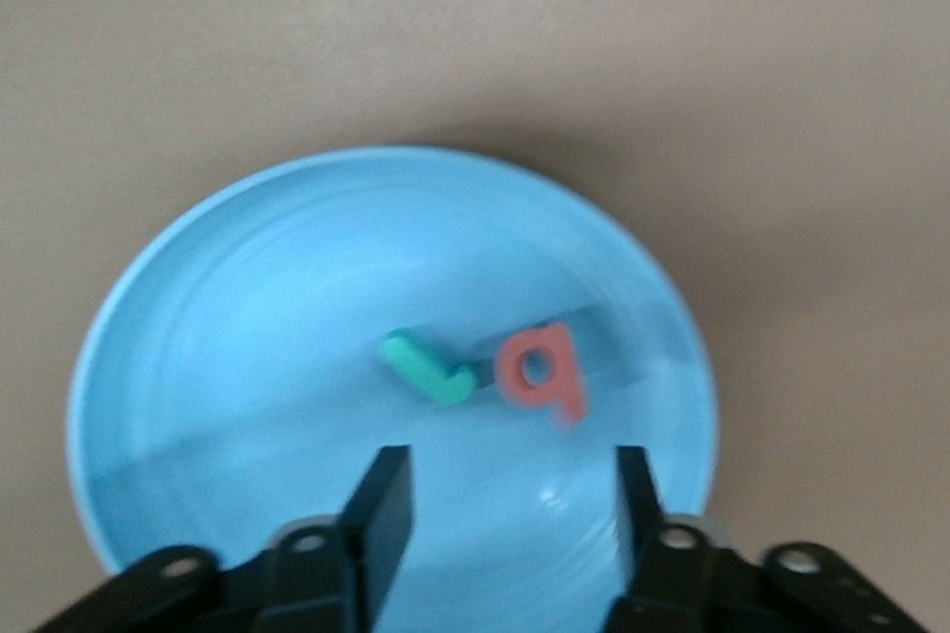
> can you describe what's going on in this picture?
a blue plate sits on a plain tan surface with two small letter-shaped pieces on it, one teal green and one pinkish red. two black gripper fingers reach in from the bottom of the view, and the image is a bit blurry.
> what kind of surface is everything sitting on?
it's a plain beige or tan surface.
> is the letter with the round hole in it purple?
no, the letter with the round hole is a pinkish red.
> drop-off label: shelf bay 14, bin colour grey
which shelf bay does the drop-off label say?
shelf bay 14
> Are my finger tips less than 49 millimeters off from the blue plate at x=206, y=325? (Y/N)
N
